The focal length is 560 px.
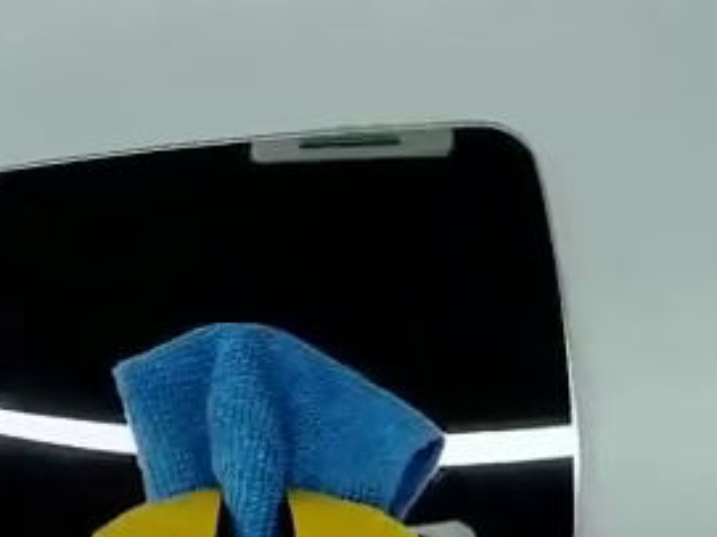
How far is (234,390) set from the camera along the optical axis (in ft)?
0.383

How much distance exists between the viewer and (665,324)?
0.152 m

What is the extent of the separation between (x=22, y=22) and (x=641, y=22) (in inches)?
13.32

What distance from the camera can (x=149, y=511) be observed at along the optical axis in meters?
0.093

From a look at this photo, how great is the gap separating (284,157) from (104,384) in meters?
0.096

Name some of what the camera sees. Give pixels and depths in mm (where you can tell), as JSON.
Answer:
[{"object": "blue cloth", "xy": [273, 424], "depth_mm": 113}, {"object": "mirror", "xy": [141, 292]}]

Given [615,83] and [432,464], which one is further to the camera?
[615,83]

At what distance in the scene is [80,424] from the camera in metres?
0.145

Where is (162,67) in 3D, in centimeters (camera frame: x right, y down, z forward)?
(-8.4, -9.0, 22.4)

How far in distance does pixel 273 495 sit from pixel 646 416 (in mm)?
106

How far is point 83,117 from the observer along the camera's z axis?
214 millimetres

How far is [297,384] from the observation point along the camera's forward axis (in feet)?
0.402

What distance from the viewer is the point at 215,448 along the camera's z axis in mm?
110

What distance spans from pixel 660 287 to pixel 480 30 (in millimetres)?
127

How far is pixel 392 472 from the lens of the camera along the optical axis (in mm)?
113

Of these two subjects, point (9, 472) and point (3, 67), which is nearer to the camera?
point (9, 472)

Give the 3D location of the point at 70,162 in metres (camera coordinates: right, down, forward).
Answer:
(-0.114, -0.043, 0.198)

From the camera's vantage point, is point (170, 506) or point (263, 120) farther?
point (263, 120)
